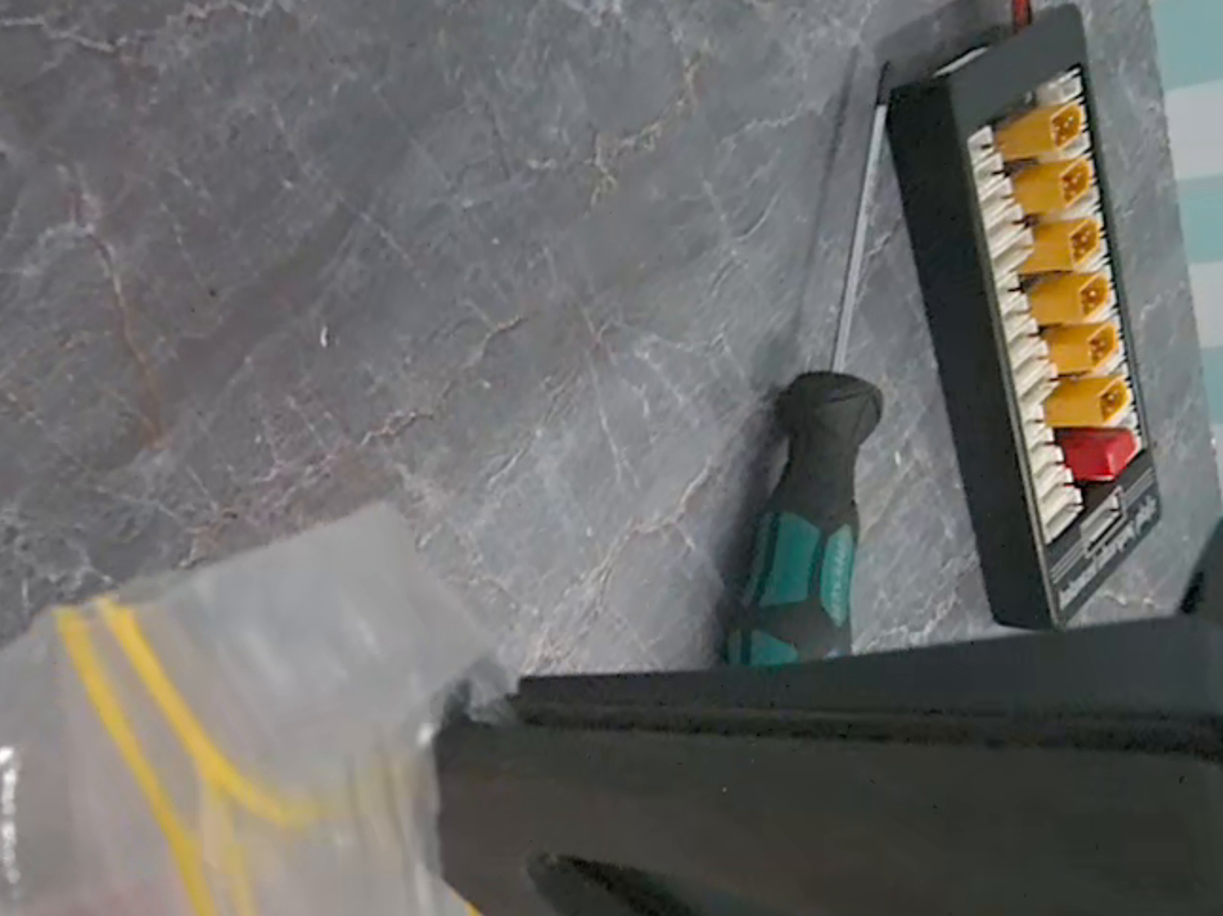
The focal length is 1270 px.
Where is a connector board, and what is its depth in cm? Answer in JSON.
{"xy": [996, 139], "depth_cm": 31.2}
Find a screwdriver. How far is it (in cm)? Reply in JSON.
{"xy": [807, 542], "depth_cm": 27.6}
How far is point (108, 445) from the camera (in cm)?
19.8
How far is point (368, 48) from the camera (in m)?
0.221
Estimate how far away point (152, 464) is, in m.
0.202
